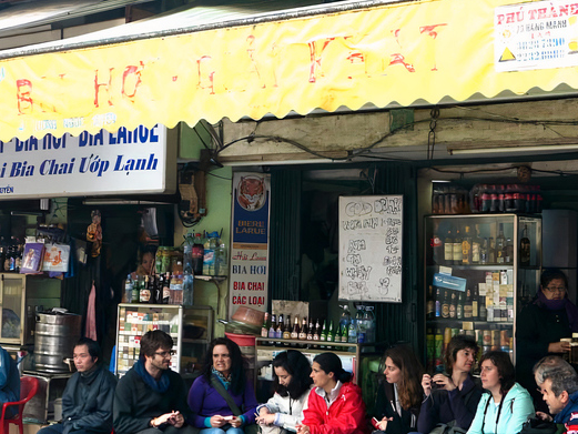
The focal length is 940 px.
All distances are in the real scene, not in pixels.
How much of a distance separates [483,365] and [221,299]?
361 centimetres

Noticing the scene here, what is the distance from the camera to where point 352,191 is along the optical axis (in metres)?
9.35

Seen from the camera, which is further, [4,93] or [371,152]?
[371,152]

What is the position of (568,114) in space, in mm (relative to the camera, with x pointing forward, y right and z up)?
(7254, 2196, 803)

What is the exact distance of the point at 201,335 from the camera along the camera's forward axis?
9.75m

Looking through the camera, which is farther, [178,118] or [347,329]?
[347,329]

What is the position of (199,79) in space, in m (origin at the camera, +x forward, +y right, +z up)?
(6.21, -0.59, 0.91)

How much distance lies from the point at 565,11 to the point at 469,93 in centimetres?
68

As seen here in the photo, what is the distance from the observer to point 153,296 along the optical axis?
9.93 m

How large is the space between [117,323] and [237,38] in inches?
200

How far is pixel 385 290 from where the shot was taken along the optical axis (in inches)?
337

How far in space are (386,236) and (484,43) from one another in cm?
360

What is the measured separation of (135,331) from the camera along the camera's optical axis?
9.93 m

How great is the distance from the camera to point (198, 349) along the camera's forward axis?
9753mm

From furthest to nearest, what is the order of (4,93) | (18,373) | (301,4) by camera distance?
(18,373)
(301,4)
(4,93)

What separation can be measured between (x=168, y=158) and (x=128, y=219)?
3.15 meters

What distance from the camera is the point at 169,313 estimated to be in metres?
9.69

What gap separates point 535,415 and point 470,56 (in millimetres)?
2917

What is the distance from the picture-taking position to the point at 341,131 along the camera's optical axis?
8456mm

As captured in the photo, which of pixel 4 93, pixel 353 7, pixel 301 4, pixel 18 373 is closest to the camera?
pixel 353 7

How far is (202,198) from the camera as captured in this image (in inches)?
385

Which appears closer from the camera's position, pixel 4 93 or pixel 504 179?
pixel 4 93

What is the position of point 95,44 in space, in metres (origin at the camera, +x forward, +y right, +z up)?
(6.56, -1.33, 1.19)
